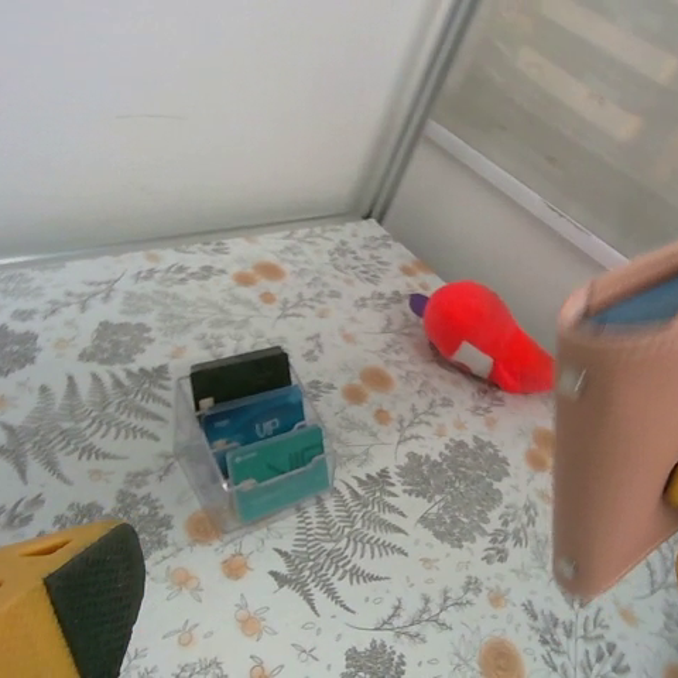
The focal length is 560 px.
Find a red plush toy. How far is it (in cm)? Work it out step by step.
Position in the image: (469, 324)
Edges: (440, 290), (528, 393)
Size in pixels = √((528 − 440)² + (393 − 290)²) = 135 px
True size ≈ 16.5 cm
Distance from the camera = focal length × true size ÷ size in pixels = 560 × 16.5 ÷ 135 = 68.4 cm
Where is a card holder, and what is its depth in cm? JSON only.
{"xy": [278, 472], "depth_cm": 44.7}
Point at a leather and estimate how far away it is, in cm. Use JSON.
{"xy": [639, 389], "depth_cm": 12.4}
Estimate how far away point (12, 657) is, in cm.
6.5
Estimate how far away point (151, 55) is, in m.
0.568
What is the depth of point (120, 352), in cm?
51.5
